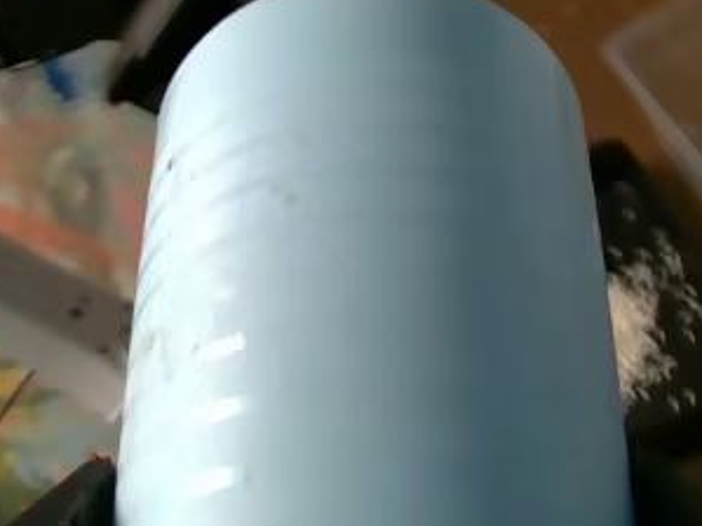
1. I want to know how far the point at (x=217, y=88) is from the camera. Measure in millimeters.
approx. 95 mm
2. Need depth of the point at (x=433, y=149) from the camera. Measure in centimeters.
approx. 8 cm
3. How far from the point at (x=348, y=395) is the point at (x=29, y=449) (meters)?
approx. 1.40 m
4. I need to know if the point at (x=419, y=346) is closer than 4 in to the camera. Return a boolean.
true
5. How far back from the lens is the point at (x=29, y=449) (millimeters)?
approx. 1321 mm
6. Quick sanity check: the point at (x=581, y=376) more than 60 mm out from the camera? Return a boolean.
true
